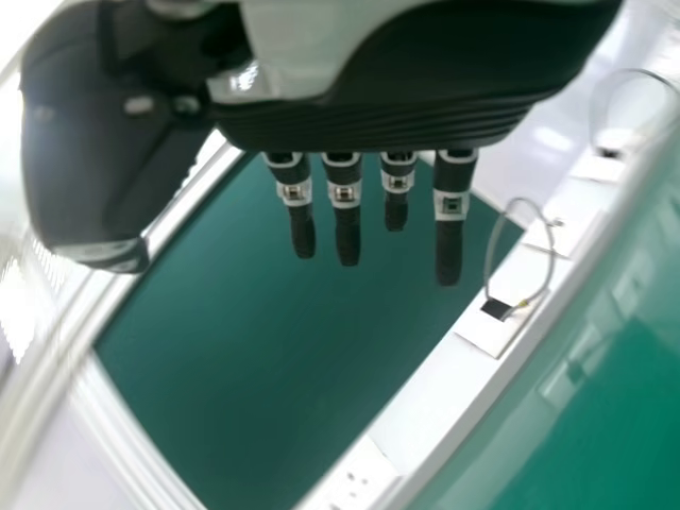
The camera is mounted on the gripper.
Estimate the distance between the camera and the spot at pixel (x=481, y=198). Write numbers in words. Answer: fifty-nine centimetres
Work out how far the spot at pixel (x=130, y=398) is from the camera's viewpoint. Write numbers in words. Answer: sixty-one centimetres
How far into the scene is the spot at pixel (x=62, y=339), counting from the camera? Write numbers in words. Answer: sixty-seven centimetres
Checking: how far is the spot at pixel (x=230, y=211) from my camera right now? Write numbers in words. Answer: sixty-seven centimetres
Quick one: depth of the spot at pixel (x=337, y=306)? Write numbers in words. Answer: fifty-nine centimetres
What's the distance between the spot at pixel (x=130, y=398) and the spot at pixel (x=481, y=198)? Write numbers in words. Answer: sixty-eight centimetres
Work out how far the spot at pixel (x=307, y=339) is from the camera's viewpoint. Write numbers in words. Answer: fifty-nine centimetres
